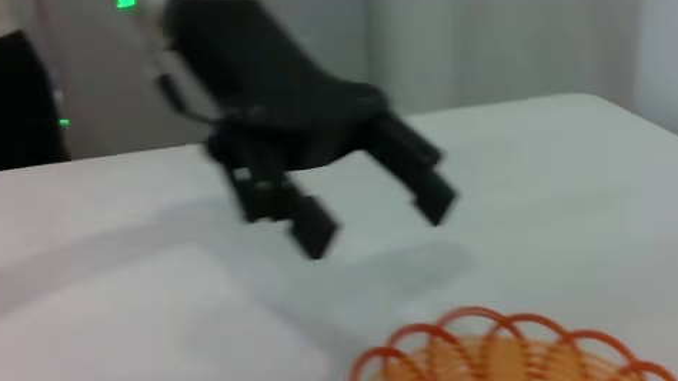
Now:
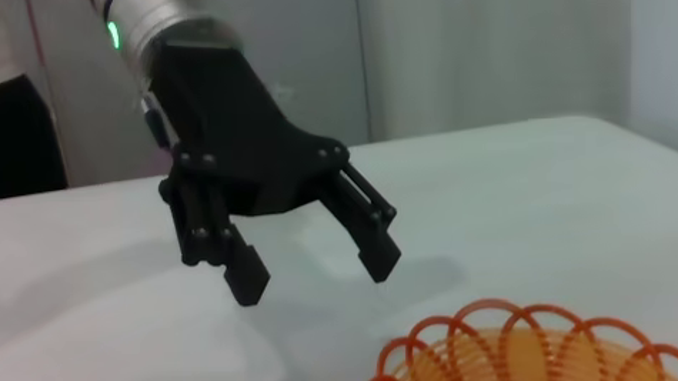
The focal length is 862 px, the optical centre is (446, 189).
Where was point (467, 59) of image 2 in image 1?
[473, 29]
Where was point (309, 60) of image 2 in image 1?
[314, 25]
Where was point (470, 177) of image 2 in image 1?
[467, 160]
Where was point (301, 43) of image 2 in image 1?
[307, 7]
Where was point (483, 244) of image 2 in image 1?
[476, 233]
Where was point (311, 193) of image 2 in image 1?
moved
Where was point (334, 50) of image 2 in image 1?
[340, 15]
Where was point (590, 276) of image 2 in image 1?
[583, 270]
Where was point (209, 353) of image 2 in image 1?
[188, 344]
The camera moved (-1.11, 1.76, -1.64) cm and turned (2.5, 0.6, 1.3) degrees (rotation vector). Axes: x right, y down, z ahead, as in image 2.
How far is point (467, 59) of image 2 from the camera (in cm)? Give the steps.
Match in image 1: (473, 29)
Lens distortion: small
With the camera's turn undone = (473, 29) rotated by (-2.5, -0.6, -1.3) degrees = (461, 67)
Parallax in y = 67 - 59 = 8 px, too small to triangulate
Depth by eye ~ 138.7 cm
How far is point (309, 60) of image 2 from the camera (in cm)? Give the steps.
Match in image 1: (314, 25)
Lens distortion: small
With the camera's turn undone = (314, 25) rotated by (-2.5, -0.6, -1.3) degrees = (302, 67)
Parallax in x = 302 - 309 = -7 px, too small to triangulate
Depth by eye ~ 181.3 cm
